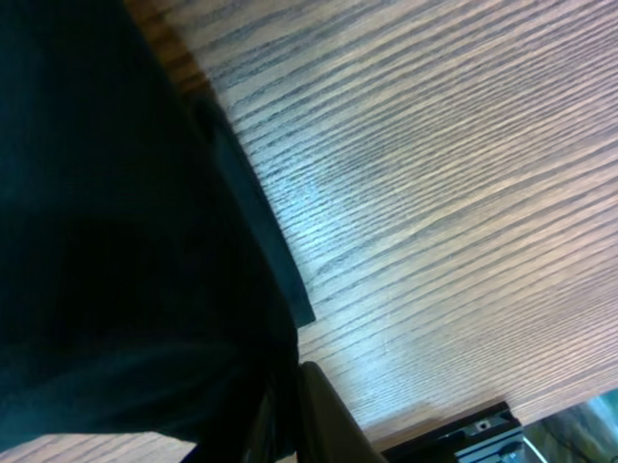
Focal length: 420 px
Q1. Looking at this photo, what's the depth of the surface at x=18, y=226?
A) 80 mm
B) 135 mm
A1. B

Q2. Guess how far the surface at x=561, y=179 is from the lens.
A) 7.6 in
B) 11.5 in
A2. A

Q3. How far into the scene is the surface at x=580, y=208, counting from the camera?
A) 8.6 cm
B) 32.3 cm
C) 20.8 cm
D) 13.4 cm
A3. C

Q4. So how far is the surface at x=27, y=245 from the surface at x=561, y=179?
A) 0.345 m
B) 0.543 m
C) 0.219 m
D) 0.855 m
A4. C

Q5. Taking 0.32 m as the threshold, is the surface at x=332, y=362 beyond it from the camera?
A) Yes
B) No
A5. B

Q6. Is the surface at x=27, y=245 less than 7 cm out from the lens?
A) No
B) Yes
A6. A

